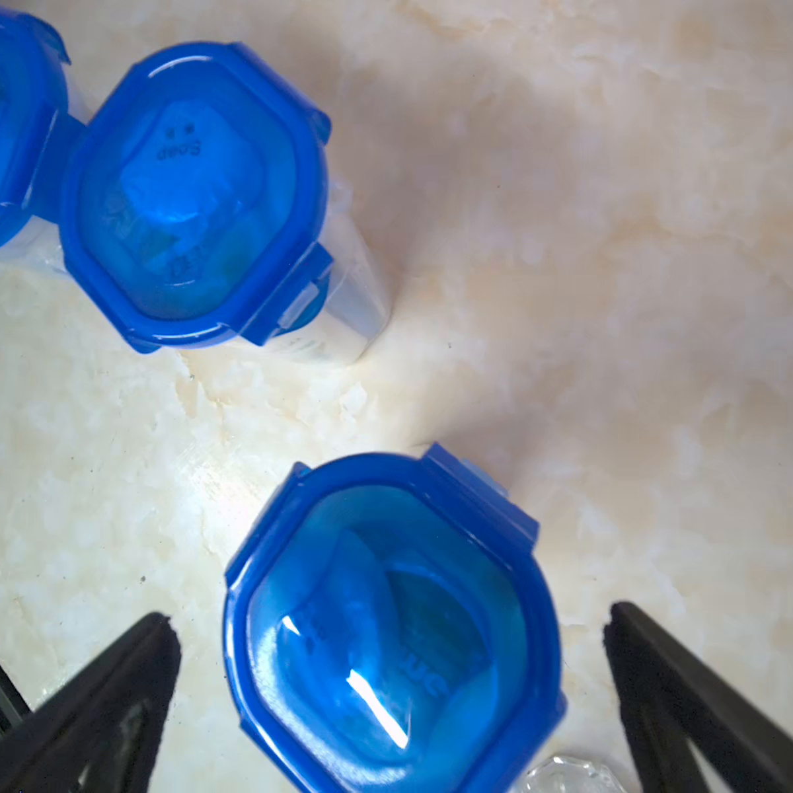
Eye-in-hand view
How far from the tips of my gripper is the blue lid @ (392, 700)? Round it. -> Around 3 centimeters.
